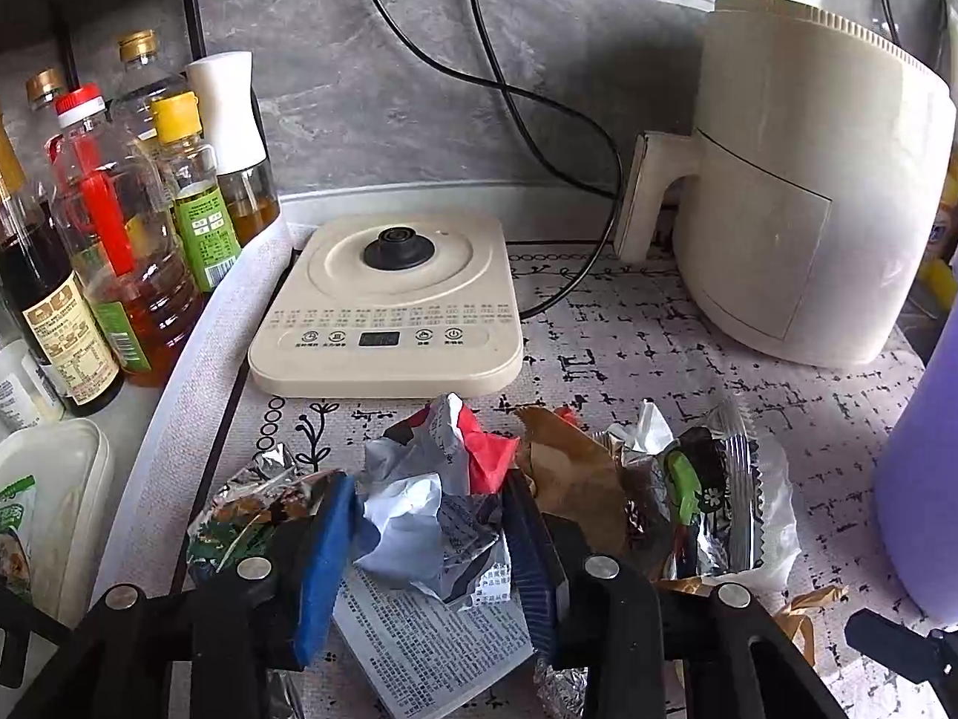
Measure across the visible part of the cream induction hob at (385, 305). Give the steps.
Physical size ≈ 17.0 cm
Opposite edges: (272, 307), (517, 303)
Size in pixels = √((517 − 272)² + (307 − 303)²) = 245 px
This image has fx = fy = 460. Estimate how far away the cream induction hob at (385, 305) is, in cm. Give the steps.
Depth = focal length × physical size / size in pixels = 460 × 17.0 / 245 = 31.9 cm
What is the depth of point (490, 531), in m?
0.115
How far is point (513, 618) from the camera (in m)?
0.153
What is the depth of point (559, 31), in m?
0.309
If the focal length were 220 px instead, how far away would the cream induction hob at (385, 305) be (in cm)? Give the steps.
Depth = focal length × physical size / size in pixels = 220 × 17.0 / 245 = 15.3 cm
